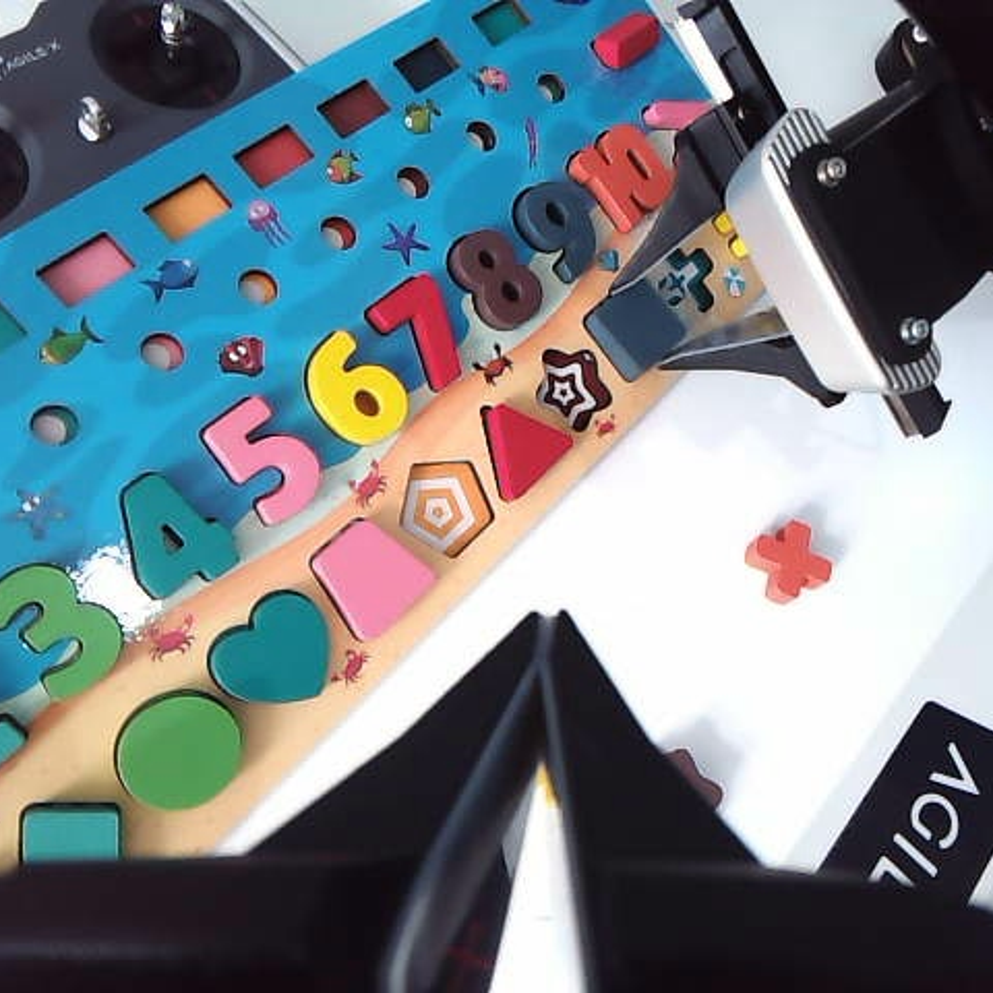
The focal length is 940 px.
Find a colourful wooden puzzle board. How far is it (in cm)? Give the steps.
Pixel: (429, 495)
Edges: (132, 168), (401, 655)
Size in the image = √((401 − 132)² + (655 − 168)²) = 556 px
True size ≈ 18.4 cm
Distance from the camera = focal length × true size / size in the image = 940 × 18.4 / 556 = 31.1 cm
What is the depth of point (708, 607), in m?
0.373
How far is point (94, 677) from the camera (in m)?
0.278
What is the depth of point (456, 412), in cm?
34.8
